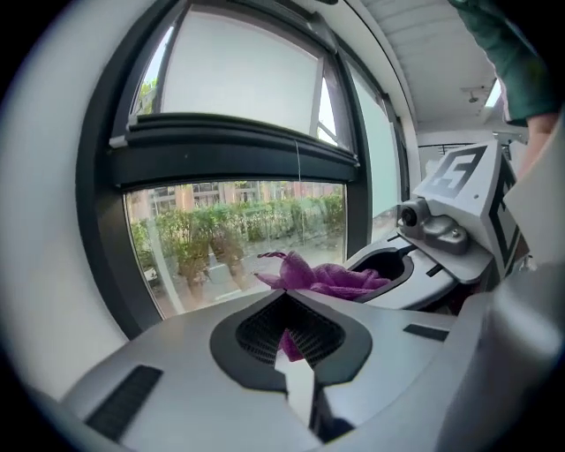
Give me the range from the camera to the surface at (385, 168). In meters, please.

Roughly 1.165 meters from the viewpoint.

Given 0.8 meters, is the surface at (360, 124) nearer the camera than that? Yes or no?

yes

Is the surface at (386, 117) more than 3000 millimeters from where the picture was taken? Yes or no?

no

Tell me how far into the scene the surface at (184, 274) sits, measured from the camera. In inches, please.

11.7 inches.

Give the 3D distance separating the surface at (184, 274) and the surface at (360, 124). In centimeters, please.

91.3 centimeters

